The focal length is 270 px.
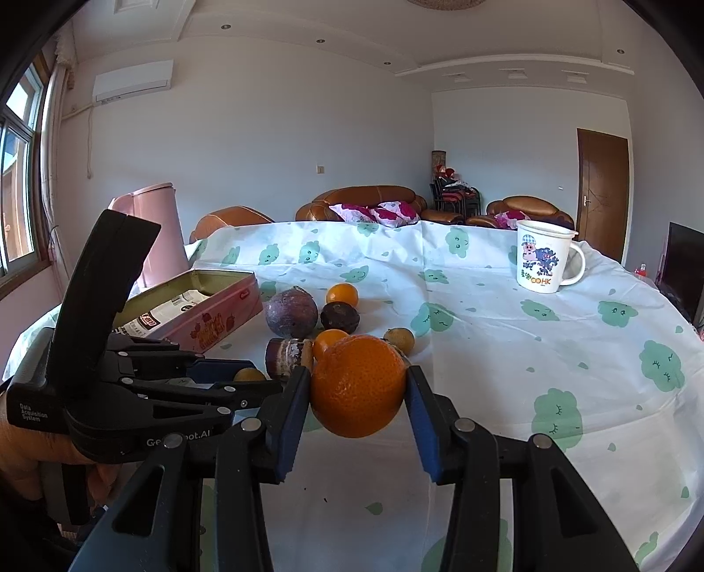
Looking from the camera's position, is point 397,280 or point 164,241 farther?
point 164,241

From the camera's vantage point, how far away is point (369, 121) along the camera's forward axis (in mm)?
3116

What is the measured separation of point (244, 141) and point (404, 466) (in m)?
2.91

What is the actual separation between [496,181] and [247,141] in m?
3.63

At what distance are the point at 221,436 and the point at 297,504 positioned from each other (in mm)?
78

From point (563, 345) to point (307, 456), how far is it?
25.7 cm

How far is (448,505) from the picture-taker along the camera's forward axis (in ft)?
0.34

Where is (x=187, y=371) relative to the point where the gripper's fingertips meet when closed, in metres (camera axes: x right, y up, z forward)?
(-0.118, -0.011, 0.029)

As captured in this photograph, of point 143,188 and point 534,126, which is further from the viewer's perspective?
point 534,126

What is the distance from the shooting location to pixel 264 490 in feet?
0.38

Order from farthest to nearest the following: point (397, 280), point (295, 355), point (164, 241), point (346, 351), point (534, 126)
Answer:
point (534, 126)
point (164, 241)
point (397, 280)
point (295, 355)
point (346, 351)

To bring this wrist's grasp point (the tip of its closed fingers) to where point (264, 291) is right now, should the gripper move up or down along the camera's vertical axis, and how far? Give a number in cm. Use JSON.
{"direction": "up", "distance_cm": 5.3}

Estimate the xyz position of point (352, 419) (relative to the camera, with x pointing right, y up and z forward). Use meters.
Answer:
(-0.001, -0.046, 0.099)

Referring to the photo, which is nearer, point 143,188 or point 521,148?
point 143,188

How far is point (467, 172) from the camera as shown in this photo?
3895 millimetres

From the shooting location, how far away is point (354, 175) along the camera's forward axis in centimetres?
323.3

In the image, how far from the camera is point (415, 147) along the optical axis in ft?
12.62

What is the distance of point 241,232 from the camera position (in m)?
0.58

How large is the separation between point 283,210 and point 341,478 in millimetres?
2928

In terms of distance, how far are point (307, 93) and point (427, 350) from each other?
3.36 metres

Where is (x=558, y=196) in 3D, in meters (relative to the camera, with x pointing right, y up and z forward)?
(3.006, 1.581, 2.928)

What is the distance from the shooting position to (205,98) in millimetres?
1724

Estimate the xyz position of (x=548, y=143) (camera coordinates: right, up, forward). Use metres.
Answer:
(2.889, 2.391, 2.719)

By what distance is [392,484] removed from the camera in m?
0.12

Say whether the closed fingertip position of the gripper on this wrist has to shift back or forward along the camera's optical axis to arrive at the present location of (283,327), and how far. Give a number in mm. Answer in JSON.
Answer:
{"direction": "forward", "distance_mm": 113}

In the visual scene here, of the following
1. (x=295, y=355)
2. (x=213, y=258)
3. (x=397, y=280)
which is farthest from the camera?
(x=213, y=258)

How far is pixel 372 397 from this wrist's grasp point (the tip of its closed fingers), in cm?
3.0
